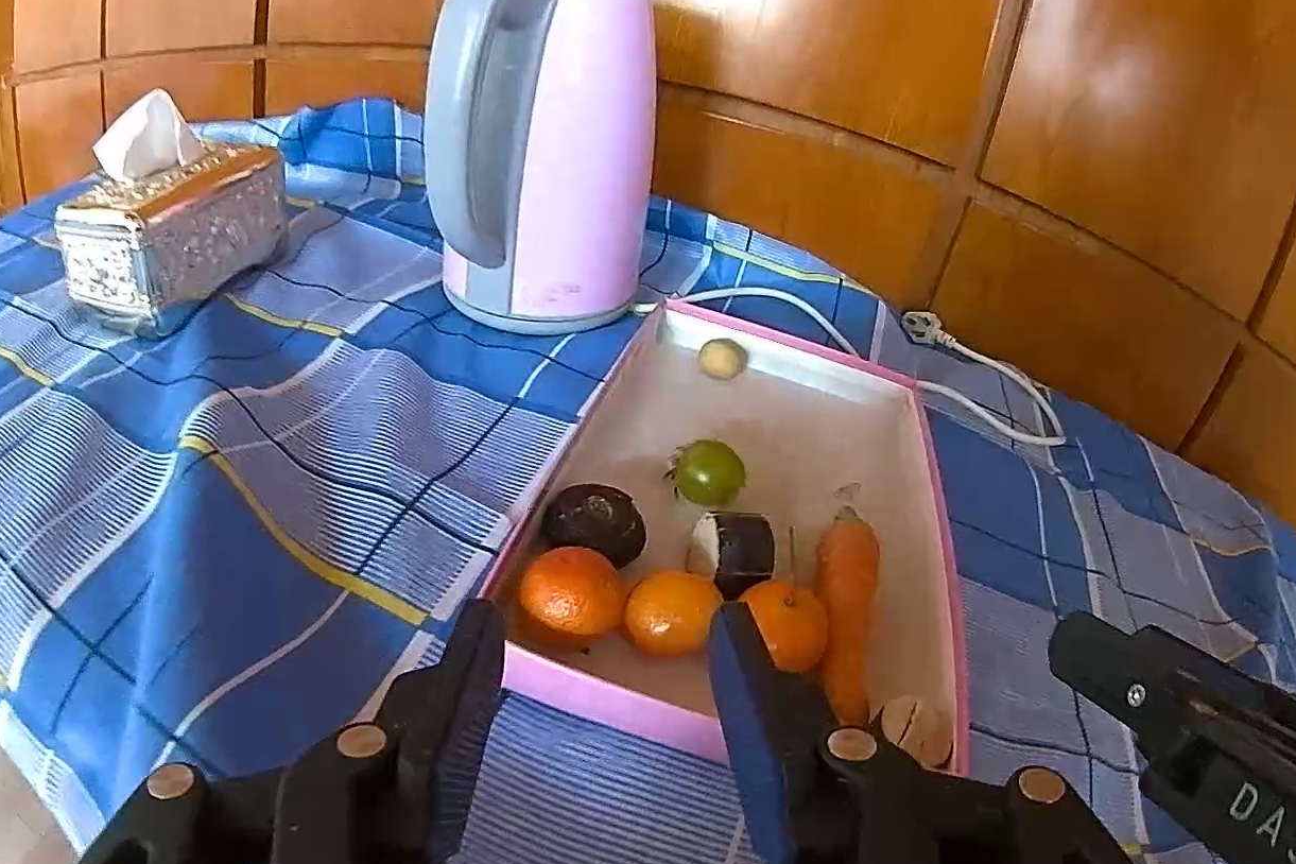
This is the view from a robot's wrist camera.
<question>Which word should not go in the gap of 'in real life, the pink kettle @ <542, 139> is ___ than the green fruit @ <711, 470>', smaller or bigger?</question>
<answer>Smaller</answer>
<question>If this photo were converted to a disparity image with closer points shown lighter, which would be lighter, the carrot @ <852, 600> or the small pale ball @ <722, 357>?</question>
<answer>The carrot</answer>
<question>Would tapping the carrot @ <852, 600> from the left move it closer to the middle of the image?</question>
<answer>No</answer>
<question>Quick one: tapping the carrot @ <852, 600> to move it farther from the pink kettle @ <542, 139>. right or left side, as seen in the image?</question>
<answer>Left</answer>
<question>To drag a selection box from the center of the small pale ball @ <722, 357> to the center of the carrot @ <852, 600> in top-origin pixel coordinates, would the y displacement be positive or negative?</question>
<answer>Positive</answer>
